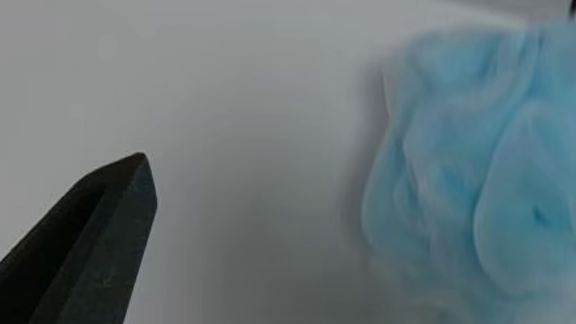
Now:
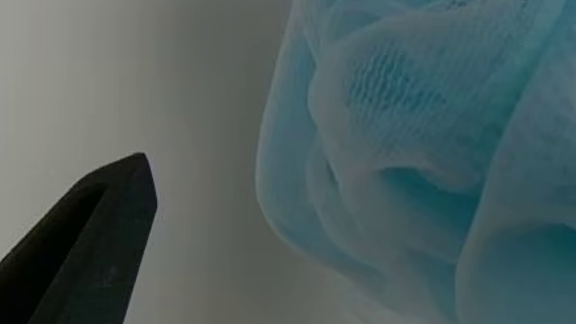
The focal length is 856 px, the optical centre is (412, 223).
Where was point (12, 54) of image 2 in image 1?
[173, 197]
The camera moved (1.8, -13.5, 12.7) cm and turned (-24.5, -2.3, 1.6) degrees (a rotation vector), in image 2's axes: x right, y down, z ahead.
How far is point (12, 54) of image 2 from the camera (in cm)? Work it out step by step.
Same point in image 1: (173, 197)
Lens distortion: small
Corrected for the turn = (173, 197) rotated by (24.5, 2.3, -1.6) degrees = (180, -189)
Shift in y = -189 - 54 = -243 px
Pixels from centre = -189 - 223 = -412 px
Depth = (focal length * move down - pixels from centre * move ahead) / shift = (856 * (-13.5) - (-412) * 12.7) / (-243) = (-11556 - (-5232.4)) / (-243) = -6323.6 / (-243) = 26.0 cm
